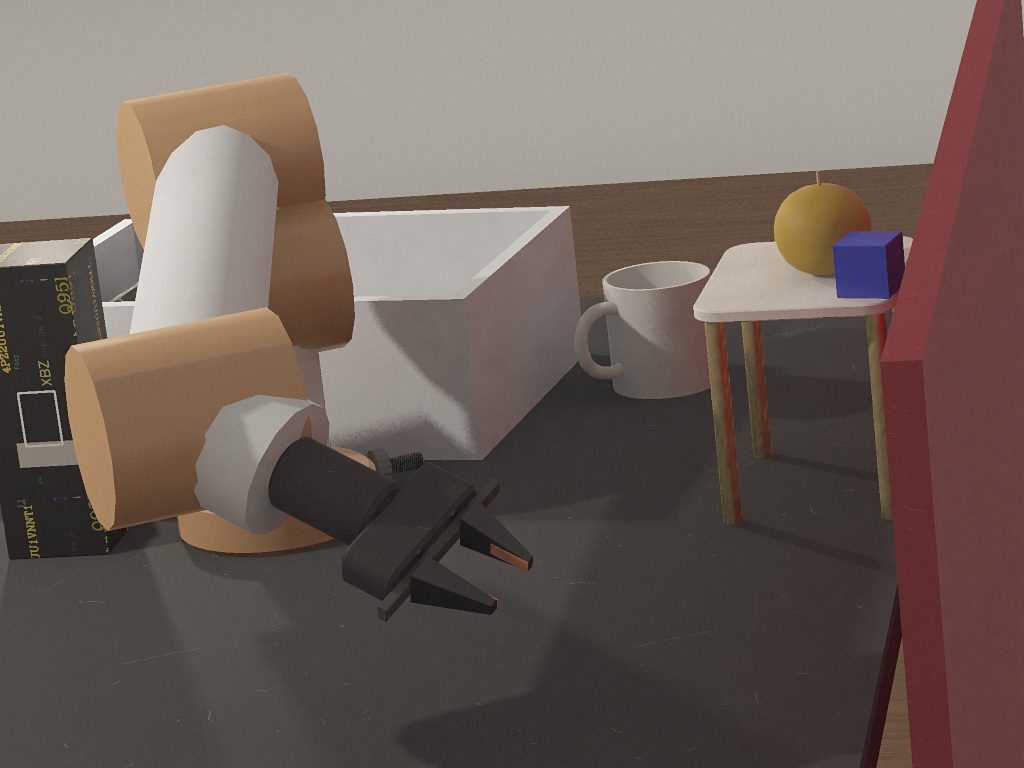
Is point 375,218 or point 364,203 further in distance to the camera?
point 364,203

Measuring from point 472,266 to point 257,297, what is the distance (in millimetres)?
627

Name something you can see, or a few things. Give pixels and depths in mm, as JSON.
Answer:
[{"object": "block", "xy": [869, 264], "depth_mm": 2156}, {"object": "mug", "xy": [650, 331], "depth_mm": 2503}]

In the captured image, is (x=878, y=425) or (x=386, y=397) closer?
(x=878, y=425)

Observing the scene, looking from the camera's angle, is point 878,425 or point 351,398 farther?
point 351,398

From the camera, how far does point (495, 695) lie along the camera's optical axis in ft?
6.496

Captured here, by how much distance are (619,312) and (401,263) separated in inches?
9.15

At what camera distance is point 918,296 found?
171.2 cm

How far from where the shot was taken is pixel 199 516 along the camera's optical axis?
7.468 ft

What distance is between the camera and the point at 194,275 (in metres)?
2.013

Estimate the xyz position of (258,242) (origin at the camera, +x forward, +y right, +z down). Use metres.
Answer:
(2.106, -0.158, -0.088)

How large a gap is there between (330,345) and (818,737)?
0.555 meters

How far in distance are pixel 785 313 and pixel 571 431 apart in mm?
336

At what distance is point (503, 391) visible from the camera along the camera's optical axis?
8.091 feet

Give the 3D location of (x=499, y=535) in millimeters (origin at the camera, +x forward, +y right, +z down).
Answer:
(1864, -7, 84)

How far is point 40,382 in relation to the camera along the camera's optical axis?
2.275m

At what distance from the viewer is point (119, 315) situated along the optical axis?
2.475m

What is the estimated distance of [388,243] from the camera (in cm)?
266.5
